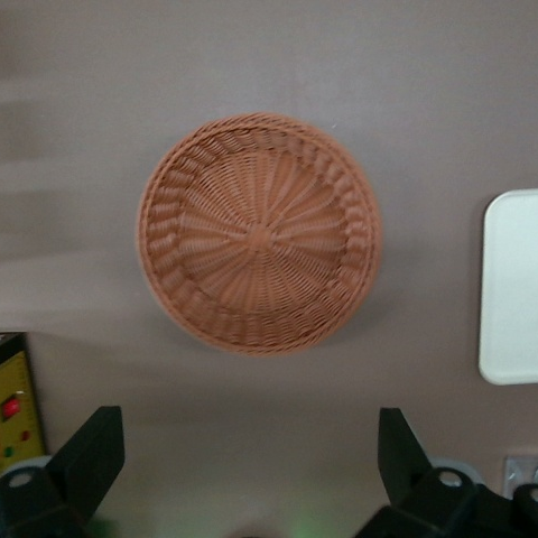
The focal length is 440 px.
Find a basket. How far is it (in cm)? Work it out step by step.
Pixel: (259, 234)
Edges: (136, 233), (381, 233)
Size in the image = 381 - 136 = 245 px
Actual size ≈ 29.4 cm
Distance = focal length * actual size / size in the image = 440 * 29.4 / 245 = 52.8 cm
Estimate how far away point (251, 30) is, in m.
0.511
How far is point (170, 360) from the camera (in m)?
0.619
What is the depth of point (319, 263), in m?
0.566
